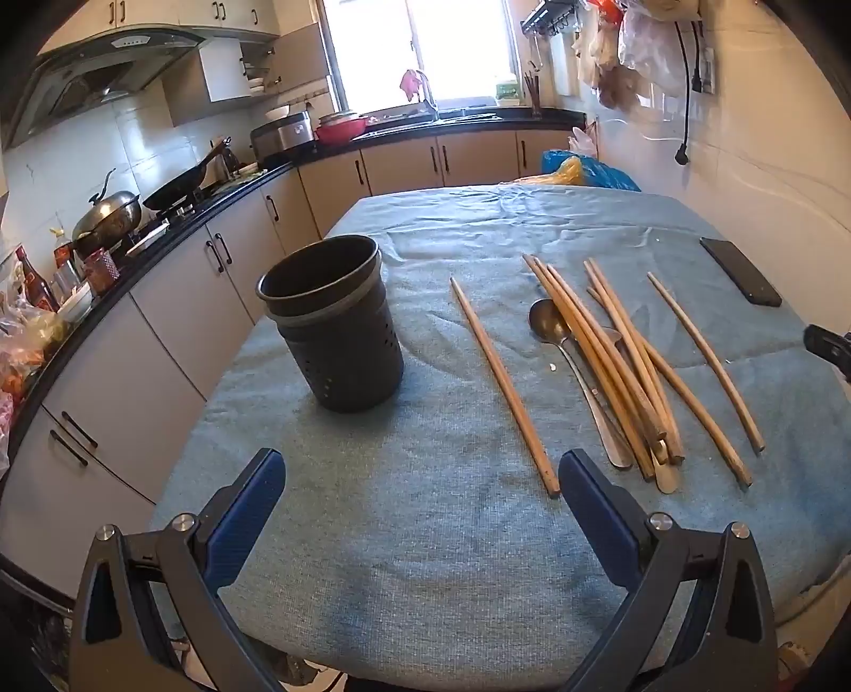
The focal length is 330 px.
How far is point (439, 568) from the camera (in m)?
0.140
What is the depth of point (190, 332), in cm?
83.6
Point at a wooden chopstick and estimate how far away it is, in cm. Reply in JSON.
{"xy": [500, 373], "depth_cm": 22.8}
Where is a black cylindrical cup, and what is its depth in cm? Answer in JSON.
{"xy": [323, 296], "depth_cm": 16.6}
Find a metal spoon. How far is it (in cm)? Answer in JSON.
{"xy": [548, 325], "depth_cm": 25.0}
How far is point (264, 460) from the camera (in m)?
0.098
